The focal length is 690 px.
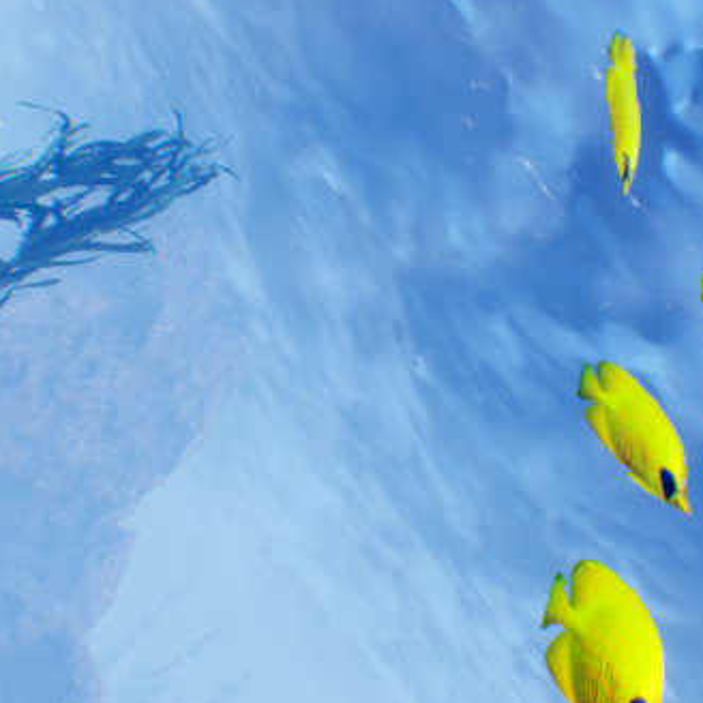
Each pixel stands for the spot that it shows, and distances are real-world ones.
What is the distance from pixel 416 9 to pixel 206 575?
2932 inches

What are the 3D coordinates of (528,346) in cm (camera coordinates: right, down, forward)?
(381, -14, 1416)

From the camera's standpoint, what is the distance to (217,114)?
19587 millimetres

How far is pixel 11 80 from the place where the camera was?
111ft

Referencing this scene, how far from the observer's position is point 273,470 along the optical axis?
115 ft

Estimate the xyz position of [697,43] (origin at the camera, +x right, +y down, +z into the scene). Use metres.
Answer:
(4.48, -3.99, 8.01)

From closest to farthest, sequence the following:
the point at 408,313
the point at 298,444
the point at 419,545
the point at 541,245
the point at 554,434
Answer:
the point at 541,245 → the point at 554,434 → the point at 408,313 → the point at 419,545 → the point at 298,444

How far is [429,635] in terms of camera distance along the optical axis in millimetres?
30090

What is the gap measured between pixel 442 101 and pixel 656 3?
471 centimetres

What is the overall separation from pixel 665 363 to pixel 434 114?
628 cm

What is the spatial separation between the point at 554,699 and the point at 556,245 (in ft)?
59.4

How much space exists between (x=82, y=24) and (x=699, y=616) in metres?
25.1

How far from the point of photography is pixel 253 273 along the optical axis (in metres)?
23.7

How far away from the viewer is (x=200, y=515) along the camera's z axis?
197 ft

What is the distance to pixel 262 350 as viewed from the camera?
27.1m

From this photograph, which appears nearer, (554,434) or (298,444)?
(554,434)

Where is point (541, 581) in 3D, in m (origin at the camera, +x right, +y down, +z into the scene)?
(5.53, 6.53, 19.47)

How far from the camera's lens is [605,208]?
10.6m

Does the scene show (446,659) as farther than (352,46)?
Yes

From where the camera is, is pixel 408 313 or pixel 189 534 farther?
pixel 189 534

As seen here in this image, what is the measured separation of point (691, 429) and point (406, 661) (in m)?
27.4

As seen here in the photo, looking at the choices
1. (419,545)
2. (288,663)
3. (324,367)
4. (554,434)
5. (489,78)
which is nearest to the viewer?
(489,78)

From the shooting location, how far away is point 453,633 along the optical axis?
2760 centimetres
